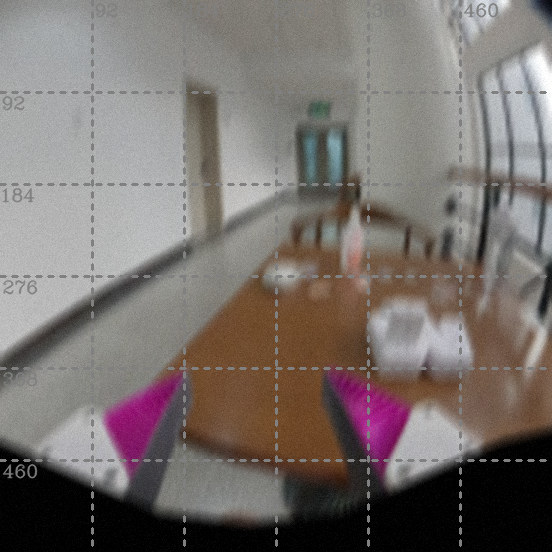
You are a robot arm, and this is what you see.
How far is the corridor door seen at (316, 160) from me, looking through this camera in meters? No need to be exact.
approximately 6.9 m
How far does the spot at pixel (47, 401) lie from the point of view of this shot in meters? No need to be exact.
approximately 1.0 m
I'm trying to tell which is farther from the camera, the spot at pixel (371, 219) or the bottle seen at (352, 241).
the spot at pixel (371, 219)
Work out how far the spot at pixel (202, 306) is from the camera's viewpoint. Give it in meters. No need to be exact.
approximately 2.0 m
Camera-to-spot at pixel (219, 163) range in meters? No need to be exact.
approximately 3.7 m
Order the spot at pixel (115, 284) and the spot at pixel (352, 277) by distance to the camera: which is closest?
the spot at pixel (352, 277)
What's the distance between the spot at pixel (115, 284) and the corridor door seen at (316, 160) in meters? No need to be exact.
approximately 6.2 m
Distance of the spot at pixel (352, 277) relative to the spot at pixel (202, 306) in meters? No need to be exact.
approximately 1.6 m
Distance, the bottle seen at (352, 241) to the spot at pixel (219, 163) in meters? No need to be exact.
approximately 3.5 m
